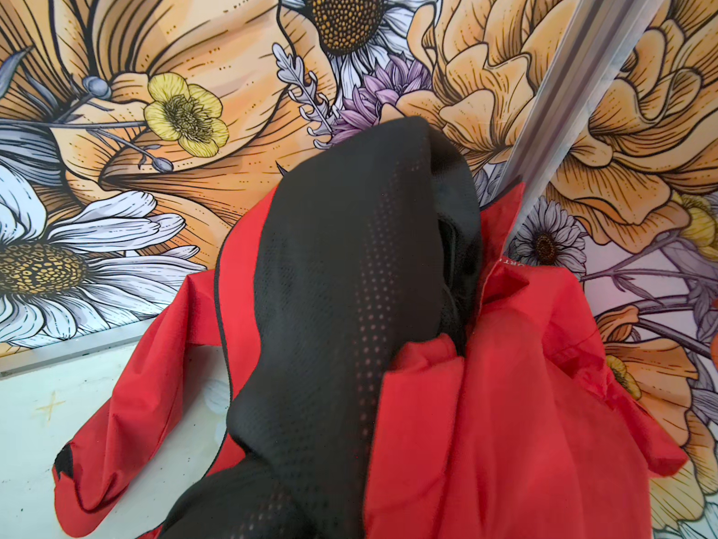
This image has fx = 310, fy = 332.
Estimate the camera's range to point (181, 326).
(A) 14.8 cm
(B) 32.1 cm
(B)

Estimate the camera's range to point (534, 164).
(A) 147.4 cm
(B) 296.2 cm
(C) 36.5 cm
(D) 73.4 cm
(C)

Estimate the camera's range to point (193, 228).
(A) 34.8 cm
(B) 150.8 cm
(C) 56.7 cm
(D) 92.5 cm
(A)

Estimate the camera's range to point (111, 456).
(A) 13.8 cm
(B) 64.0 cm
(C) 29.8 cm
(C)

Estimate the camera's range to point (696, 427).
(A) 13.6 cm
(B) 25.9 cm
(B)

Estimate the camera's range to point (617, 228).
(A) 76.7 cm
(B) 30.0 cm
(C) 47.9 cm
(B)

